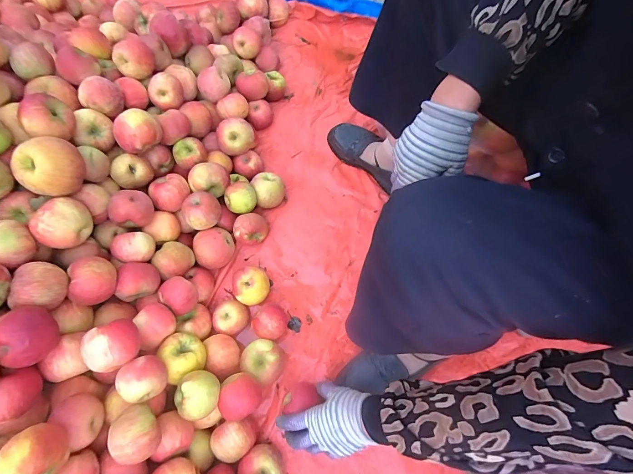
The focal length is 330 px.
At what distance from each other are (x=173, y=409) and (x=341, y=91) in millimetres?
774

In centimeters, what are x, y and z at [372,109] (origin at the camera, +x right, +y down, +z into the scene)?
(10.2, -23.6, 61.4)

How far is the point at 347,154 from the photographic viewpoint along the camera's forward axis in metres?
0.74

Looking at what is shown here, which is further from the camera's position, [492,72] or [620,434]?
[492,72]

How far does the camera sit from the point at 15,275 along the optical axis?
1.434ft

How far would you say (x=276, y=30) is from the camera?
915 mm

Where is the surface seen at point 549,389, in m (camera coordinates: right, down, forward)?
(0.172, 0.113, 0.259)

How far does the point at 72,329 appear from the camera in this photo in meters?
0.49

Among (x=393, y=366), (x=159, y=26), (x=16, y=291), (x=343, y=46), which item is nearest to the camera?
(x=16, y=291)

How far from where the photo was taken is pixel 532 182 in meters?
0.40

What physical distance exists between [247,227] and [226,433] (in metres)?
0.34

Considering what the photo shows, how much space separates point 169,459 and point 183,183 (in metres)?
0.45

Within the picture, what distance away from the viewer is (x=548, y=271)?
23.3 centimetres

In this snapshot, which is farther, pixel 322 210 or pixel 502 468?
pixel 322 210

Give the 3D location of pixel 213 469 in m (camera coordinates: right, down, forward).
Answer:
(-0.157, 0.349, 0.503)

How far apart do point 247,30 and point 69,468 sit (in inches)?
34.30

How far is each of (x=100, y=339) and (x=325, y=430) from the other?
13.09 inches

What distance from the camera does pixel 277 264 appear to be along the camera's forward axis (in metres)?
0.69

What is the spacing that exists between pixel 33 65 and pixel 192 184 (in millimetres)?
331

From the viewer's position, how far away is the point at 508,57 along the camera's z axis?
0.35 m

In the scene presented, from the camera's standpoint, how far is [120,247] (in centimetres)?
54.2

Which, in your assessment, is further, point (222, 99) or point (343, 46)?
point (343, 46)

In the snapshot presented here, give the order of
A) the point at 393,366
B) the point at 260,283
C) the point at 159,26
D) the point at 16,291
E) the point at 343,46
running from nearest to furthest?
the point at 16,291 → the point at 393,366 → the point at 260,283 → the point at 159,26 → the point at 343,46
